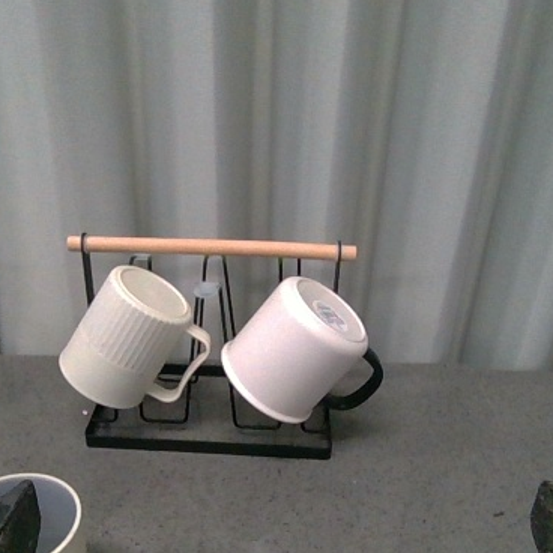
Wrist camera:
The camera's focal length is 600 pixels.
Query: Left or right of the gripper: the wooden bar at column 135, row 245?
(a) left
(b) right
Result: a
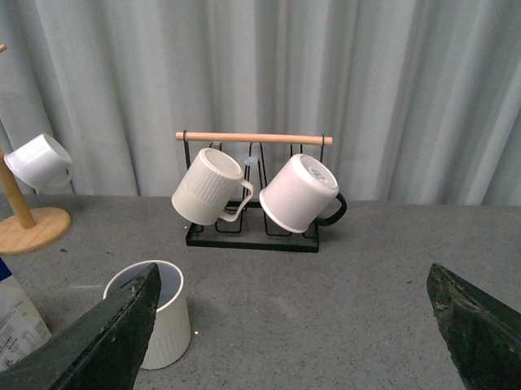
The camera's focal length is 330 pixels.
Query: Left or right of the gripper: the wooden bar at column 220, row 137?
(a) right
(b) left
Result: b
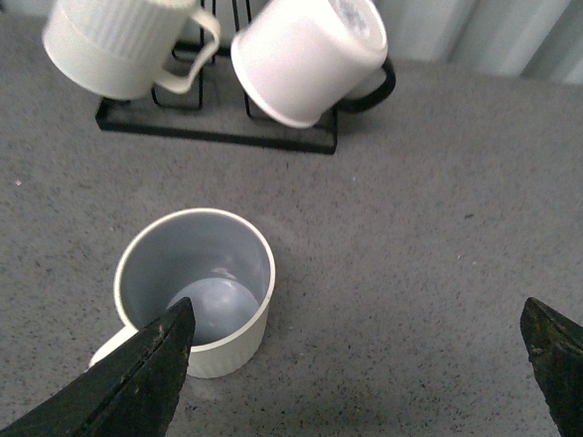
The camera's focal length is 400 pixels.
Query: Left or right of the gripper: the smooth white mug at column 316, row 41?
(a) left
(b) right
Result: a
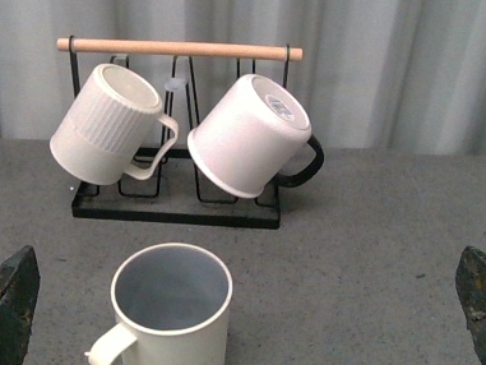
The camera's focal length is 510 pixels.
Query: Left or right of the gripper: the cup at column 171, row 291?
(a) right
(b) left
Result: b
